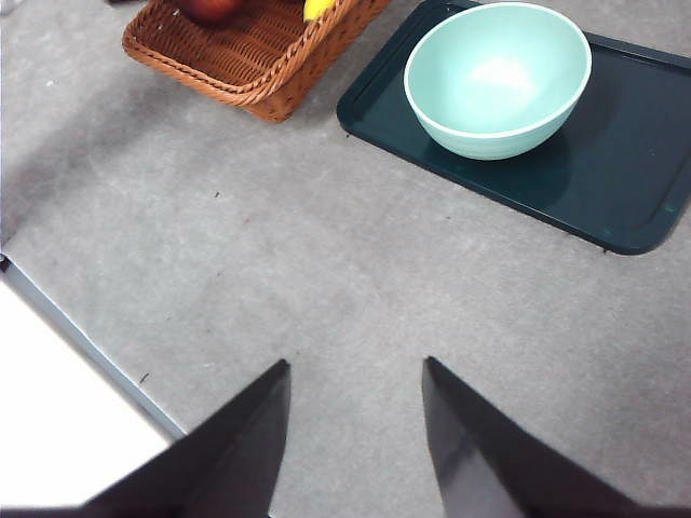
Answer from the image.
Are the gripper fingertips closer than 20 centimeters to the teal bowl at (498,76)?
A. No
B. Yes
A

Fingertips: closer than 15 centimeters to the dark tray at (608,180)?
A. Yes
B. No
B

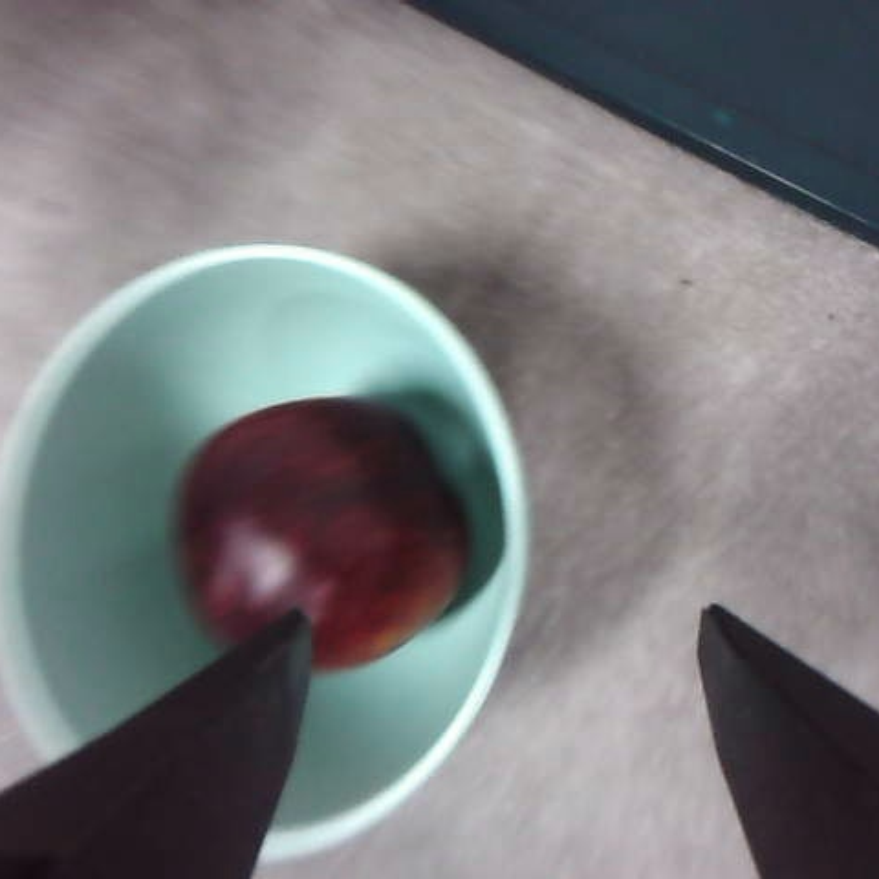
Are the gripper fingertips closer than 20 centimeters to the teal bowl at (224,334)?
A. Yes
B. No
A

